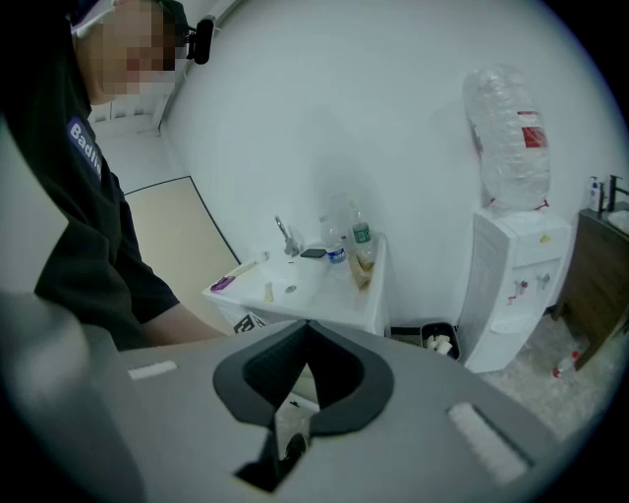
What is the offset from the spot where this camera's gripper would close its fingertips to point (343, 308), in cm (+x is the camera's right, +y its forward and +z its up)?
(9.1, 27.6, -10.8)

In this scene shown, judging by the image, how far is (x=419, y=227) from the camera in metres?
0.57

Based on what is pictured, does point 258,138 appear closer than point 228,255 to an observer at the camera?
Yes

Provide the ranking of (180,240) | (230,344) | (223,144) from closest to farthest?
(230,344)
(223,144)
(180,240)

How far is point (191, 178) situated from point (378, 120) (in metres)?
1.66

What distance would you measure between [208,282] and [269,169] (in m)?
1.07

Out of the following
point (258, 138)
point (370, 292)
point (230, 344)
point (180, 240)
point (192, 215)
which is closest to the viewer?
point (230, 344)

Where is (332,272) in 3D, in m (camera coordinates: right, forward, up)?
(0.080, 0.583, -0.092)

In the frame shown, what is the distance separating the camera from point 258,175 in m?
0.82

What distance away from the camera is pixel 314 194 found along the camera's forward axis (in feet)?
2.38

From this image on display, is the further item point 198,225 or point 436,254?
point 198,225

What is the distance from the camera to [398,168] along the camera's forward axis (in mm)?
505

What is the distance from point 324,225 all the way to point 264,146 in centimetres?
63.1

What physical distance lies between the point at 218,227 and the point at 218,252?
249mm

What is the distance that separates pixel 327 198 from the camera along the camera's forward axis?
2.314ft

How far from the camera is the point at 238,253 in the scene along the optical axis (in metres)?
1.32

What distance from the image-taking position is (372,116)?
1.467ft

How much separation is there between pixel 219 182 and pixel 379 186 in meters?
1.14

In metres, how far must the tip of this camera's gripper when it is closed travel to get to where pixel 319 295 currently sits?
0.40

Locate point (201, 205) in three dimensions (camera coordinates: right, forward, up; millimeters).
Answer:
(-1070, 1215, 425)

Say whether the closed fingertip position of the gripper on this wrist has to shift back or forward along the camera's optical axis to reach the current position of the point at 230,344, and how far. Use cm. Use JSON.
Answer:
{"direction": "back", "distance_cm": 4.3}

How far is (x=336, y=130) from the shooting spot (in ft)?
1.75

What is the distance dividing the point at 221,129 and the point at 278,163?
1.921ft

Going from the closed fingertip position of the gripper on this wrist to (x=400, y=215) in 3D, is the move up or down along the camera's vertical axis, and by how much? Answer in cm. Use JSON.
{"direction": "up", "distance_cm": 20.2}

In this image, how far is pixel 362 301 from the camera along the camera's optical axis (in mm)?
380

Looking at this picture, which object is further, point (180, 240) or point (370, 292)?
point (180, 240)

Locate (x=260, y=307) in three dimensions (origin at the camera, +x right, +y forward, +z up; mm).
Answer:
(-184, 494, -205)
